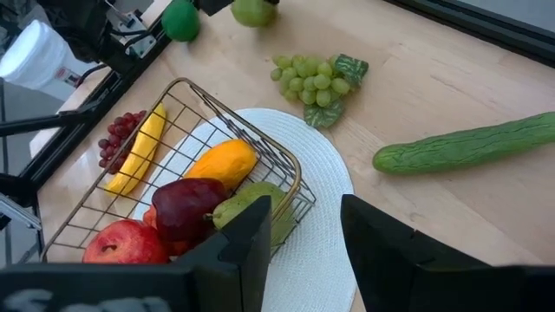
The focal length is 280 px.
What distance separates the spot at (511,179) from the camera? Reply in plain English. Close to 25.6 centimeters.
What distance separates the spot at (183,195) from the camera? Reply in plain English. Close to 29.7 centimeters.
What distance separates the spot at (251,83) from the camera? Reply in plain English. Close to 45.0 centimeters.
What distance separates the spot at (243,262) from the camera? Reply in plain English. Close to 6.0 centimeters.
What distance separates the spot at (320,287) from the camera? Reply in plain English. Close to 29.6 centimeters.
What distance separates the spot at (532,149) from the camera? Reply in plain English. Close to 25.7 centimeters.
